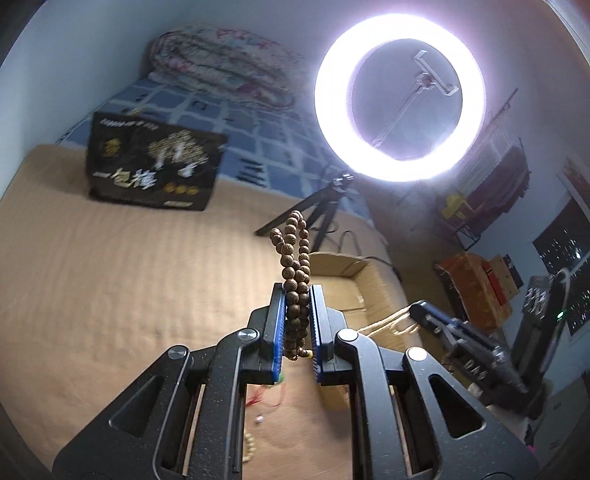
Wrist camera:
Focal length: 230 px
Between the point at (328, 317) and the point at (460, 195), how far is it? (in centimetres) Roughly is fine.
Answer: ~226 cm
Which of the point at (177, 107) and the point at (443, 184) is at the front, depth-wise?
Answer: The point at (177, 107)
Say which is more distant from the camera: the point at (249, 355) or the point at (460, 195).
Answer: The point at (460, 195)
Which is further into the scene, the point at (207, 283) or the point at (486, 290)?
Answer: The point at (486, 290)
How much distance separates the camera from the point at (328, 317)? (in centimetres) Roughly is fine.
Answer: ~9 cm
